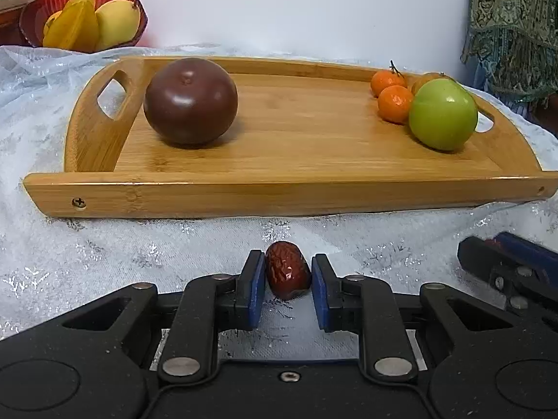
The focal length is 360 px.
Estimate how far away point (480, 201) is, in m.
0.228
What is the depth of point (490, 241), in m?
0.163
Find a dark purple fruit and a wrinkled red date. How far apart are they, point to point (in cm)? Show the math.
Dark purple fruit: pixel (190, 104), depth ≈ 21.8 cm
Wrinkled red date: pixel (286, 265), depth ≈ 14.7 cm
Difference in the image plane ≈ 10.2 cm
Depth difference = 21.8 - 14.7 = 7.1 cm
Distance = √(difference in the image plane² + depth difference²) = √(10.2² + 7.1²) = 12.4 cm
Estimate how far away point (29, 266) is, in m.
0.142
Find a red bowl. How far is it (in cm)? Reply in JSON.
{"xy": [34, 16], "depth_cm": 43.4}
